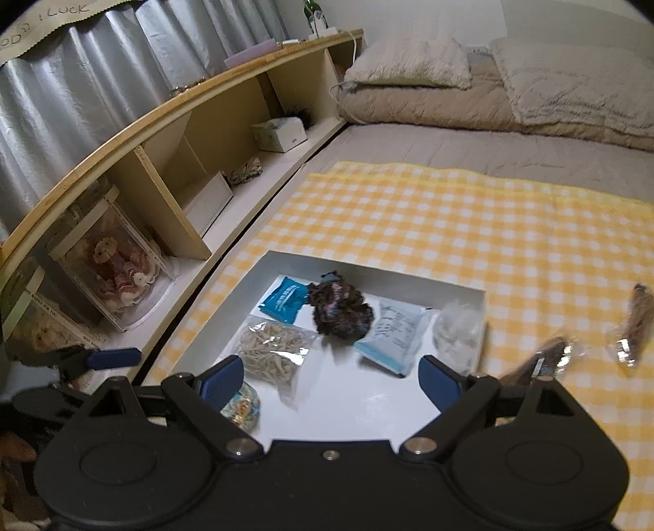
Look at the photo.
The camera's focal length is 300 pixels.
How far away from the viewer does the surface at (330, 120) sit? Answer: ~880 mm
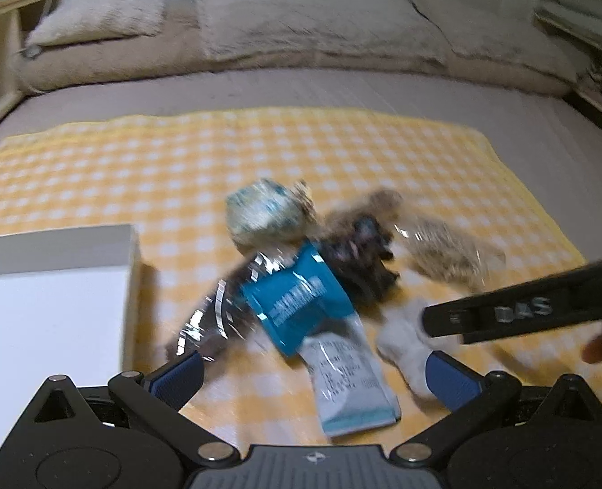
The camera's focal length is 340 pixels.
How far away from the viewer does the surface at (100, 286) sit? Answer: ~267 mm
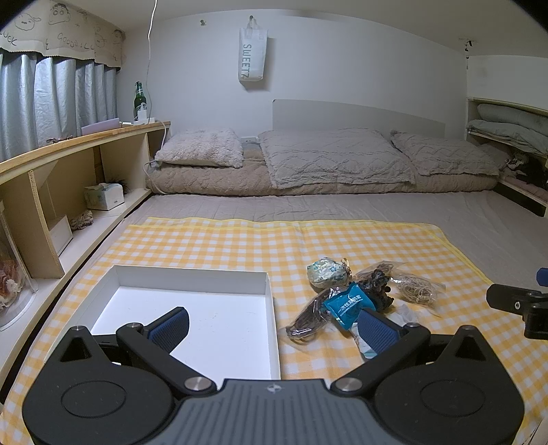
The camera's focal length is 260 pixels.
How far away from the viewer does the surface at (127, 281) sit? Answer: ~449 mm
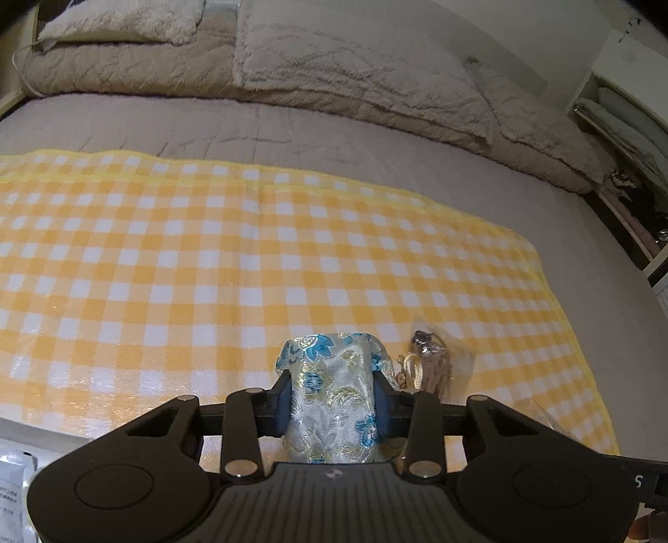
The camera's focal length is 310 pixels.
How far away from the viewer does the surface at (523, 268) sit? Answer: ~431 mm
